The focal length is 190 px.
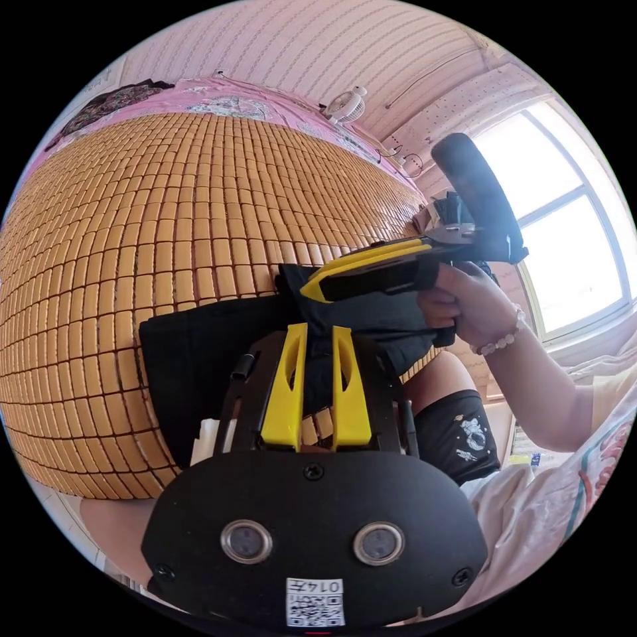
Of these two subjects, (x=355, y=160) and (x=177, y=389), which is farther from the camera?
(x=355, y=160)

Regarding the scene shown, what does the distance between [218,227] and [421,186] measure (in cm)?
177.6

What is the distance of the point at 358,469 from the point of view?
0.05 metres

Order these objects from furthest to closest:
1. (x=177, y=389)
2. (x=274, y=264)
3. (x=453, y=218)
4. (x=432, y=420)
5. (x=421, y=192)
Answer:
(x=421, y=192) > (x=453, y=218) > (x=432, y=420) > (x=274, y=264) > (x=177, y=389)

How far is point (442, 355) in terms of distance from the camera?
16.39 inches

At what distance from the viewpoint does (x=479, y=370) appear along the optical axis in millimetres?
1268

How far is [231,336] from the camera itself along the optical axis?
0.574ft

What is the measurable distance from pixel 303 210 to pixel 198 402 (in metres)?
0.33

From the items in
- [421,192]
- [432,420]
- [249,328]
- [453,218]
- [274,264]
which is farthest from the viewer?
[421,192]

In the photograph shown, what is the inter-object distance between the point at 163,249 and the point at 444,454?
499 mm

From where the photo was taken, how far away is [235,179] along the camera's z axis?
0.787 ft

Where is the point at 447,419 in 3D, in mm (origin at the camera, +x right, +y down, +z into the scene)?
(240, 179, 281)

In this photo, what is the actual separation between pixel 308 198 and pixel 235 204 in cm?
15.7

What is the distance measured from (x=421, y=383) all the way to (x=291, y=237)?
40.3cm

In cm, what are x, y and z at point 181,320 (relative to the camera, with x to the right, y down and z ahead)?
(-13.6, -0.5, 15.1)

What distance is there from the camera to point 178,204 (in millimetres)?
175

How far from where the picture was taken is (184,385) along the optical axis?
0.14 m

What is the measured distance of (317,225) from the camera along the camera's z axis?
0.30 meters

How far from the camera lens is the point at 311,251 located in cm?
27.3

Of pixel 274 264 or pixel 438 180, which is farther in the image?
pixel 438 180

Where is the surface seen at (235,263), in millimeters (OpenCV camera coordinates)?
(-103, -73, 201)

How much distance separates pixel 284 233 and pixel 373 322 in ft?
0.62

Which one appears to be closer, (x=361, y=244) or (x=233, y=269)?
(x=233, y=269)
